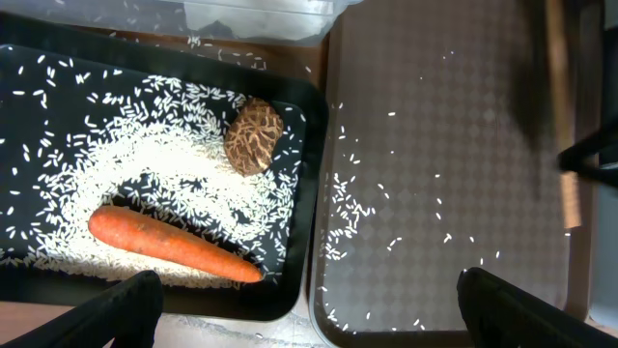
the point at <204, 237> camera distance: 26.4 cm
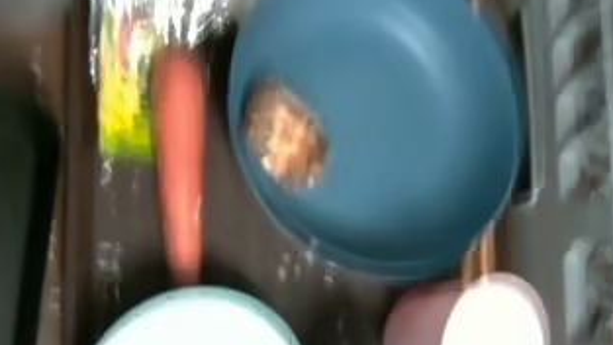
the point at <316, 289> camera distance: 40.1 cm
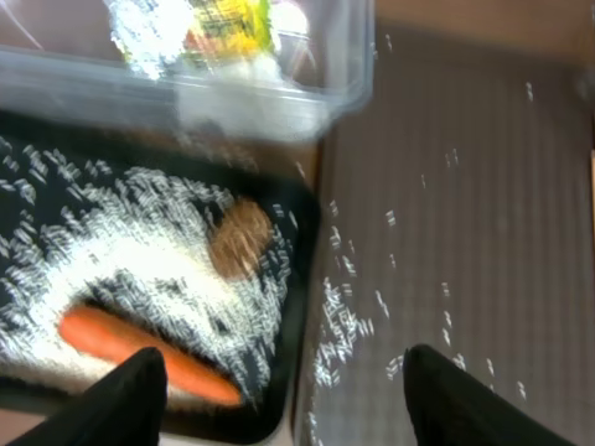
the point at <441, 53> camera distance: 40.2 cm
